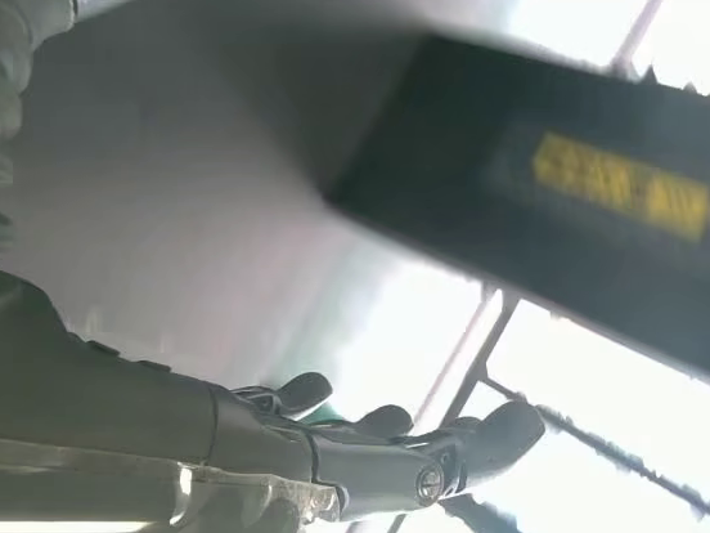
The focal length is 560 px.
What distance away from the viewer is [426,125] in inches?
14.93

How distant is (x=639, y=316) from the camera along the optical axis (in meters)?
0.28

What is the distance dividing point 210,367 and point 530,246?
0.20 metres

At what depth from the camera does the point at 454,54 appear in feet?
1.27

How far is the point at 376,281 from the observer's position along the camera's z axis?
1.466ft

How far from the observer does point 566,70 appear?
1.133ft

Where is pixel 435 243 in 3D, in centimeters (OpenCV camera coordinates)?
(5.1, -1.4, 34.8)

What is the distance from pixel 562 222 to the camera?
31.5 centimetres

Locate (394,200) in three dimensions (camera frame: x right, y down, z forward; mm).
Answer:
(27, -44, 372)

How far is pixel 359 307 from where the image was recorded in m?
0.44

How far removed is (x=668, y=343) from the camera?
0.883 feet

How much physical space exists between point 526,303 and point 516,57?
170 millimetres

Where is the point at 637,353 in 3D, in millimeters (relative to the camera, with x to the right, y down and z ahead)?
(146, 45, 275)

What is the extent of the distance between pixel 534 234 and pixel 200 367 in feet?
0.70

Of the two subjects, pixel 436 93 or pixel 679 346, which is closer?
pixel 679 346

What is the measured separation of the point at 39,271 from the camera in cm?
24.3

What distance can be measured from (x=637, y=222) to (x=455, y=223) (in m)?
0.10

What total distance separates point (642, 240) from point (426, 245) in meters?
0.13

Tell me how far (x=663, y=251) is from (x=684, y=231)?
0.02 meters
